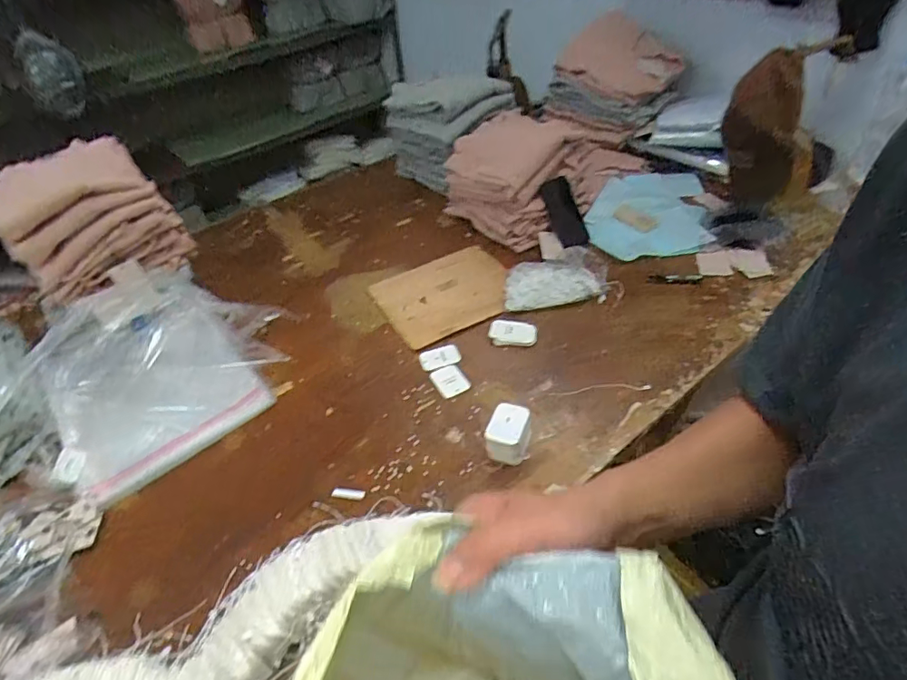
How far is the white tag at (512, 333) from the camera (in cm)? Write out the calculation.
Endpoints: (488, 333), (537, 334)
Actual span ≈ 9.3 cm
Span in pixels = √((537 - 488)² + (334 - 333)²) = 49 px
Focal length ≈ 510 px
Depth = focal length · actual span / span in pixels = 510 · 9.3 / 49 = 96.8 cm
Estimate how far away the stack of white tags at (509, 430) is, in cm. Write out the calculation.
Endpoints: (507, 402), (507, 465)
Actual span ≈ 9.4 cm
Span in pixels = 465 - 402 = 63 px
Depth = focal length · actual span / span in pixels = 510 · 9.4 / 63 = 76.1 cm
